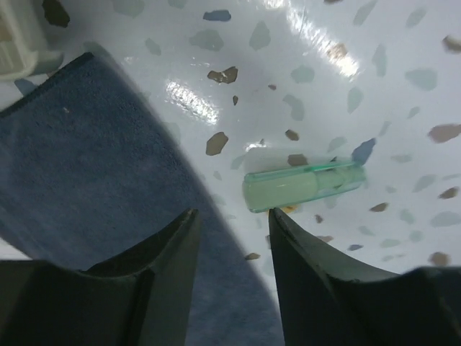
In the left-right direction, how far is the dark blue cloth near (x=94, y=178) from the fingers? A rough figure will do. 106 millimetres to the left
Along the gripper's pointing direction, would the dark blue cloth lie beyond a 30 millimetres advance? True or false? True
